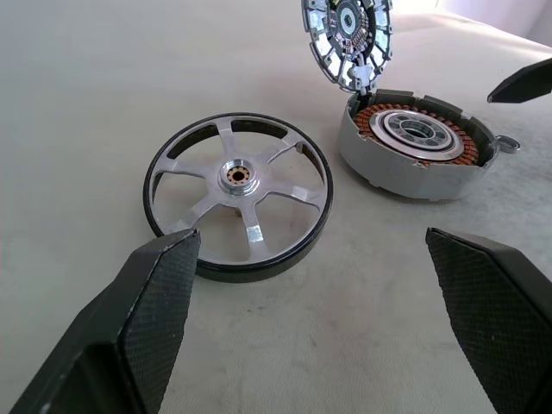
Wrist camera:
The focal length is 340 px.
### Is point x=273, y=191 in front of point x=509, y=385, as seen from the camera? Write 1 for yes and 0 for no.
0

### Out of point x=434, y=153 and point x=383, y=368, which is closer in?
point x=383, y=368

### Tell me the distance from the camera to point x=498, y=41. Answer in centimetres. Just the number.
46.9

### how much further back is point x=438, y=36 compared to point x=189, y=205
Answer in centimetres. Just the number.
27.7

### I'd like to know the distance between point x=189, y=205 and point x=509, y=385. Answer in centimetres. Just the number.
14.6

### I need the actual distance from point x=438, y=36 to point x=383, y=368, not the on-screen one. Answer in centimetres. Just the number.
47.7

